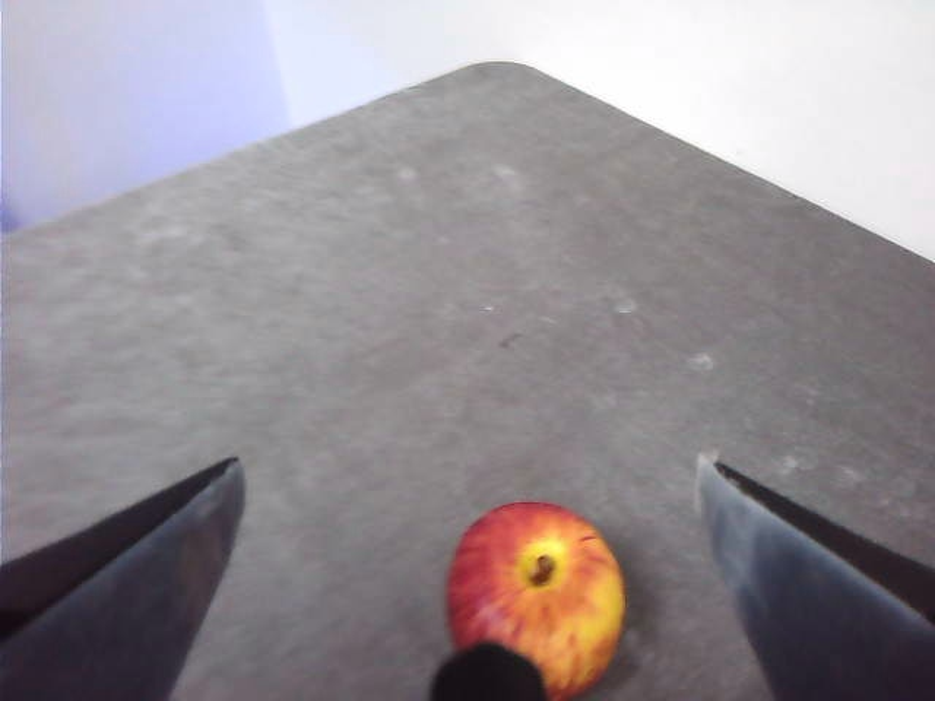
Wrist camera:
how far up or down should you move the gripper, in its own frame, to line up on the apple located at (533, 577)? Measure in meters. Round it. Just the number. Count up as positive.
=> -0.10
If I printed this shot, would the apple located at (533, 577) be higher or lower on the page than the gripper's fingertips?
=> lower
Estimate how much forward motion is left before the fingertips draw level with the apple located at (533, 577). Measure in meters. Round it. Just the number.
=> 0.09
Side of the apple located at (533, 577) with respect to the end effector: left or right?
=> right
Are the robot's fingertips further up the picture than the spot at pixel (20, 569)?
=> yes
